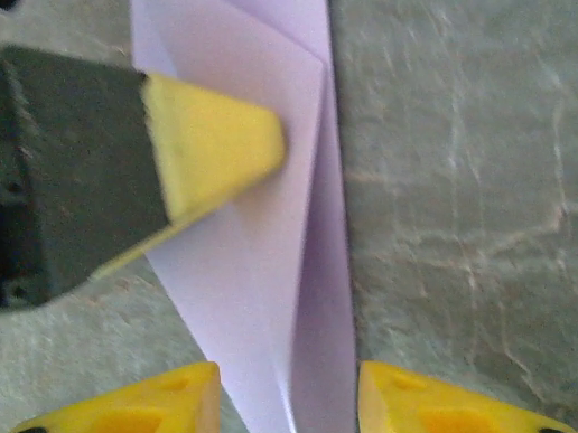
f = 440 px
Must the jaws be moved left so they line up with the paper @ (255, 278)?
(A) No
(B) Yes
B
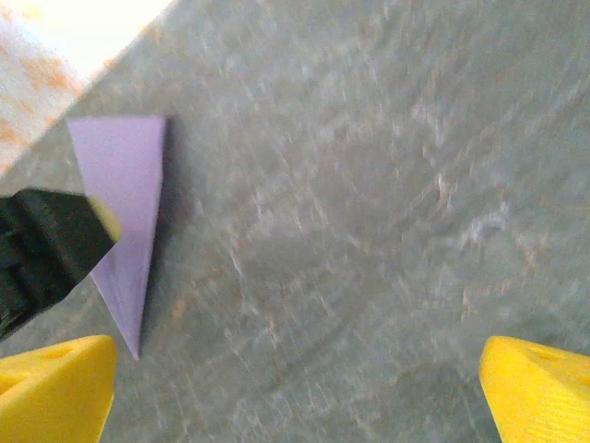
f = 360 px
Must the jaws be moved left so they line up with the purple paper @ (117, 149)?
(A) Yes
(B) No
A
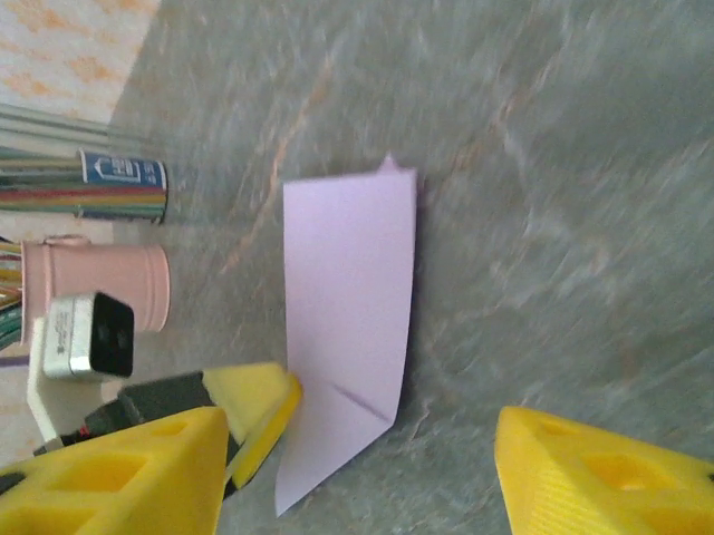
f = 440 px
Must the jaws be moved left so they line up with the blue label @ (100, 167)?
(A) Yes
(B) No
A
